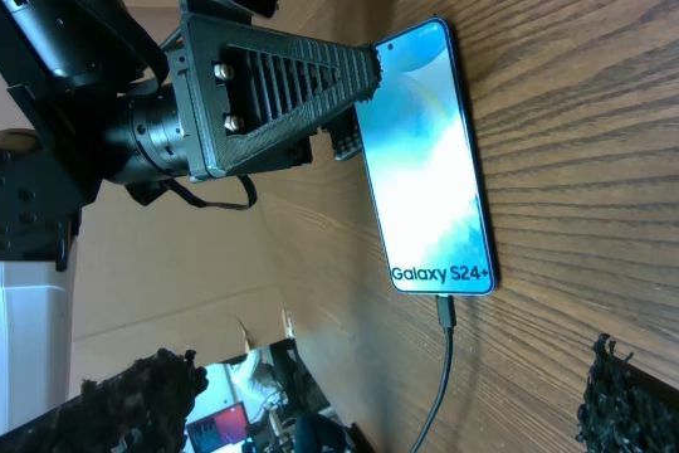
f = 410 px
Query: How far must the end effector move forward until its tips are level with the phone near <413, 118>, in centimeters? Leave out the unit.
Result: 18
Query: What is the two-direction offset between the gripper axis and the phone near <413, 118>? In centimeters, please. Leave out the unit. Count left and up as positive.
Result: (-1, 3)
